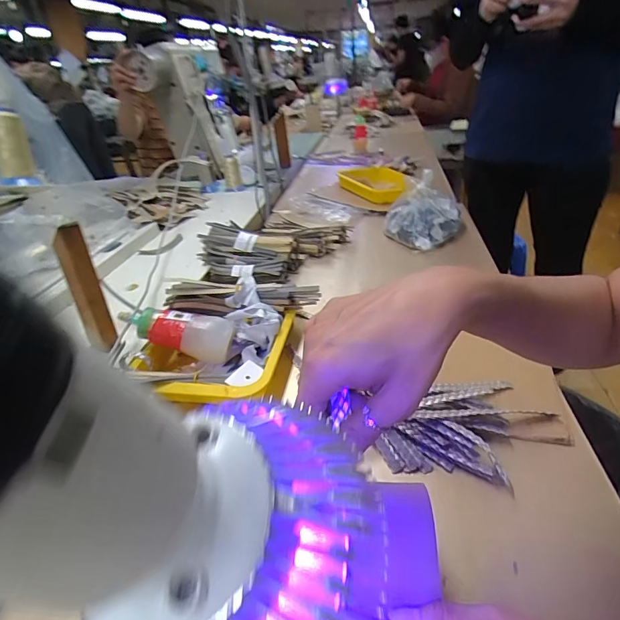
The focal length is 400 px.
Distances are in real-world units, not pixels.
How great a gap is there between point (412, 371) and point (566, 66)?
2.792ft

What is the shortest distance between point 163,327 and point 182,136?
99.3cm

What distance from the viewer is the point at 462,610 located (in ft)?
0.73

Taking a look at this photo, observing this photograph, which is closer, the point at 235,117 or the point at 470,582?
the point at 470,582

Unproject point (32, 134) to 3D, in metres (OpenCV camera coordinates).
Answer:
(-0.519, -0.327, 0.745)

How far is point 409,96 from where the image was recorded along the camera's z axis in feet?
7.90

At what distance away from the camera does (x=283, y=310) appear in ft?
1.96

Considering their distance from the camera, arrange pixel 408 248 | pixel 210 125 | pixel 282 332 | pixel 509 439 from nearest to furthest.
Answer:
pixel 509 439 < pixel 282 332 < pixel 408 248 < pixel 210 125

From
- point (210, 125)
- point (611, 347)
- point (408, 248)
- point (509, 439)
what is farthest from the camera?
point (210, 125)

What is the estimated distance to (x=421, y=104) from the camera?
89.05 inches

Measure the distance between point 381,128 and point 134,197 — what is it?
1.41 m

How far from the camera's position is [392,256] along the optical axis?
2.681 ft

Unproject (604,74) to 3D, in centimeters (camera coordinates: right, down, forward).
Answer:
(59.8, -47.8, 81.0)

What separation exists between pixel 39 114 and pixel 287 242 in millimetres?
517

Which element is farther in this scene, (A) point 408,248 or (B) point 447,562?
(A) point 408,248

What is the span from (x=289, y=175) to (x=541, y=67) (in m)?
0.84

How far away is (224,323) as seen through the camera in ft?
1.85

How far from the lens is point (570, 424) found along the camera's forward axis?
42.8cm

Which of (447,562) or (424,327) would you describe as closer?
(424,327)

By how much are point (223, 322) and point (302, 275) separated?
0.26 meters

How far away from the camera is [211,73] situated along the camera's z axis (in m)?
1.40

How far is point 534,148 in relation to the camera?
95.6 centimetres

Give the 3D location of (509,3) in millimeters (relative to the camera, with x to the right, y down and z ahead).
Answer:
(389, -597, 777)
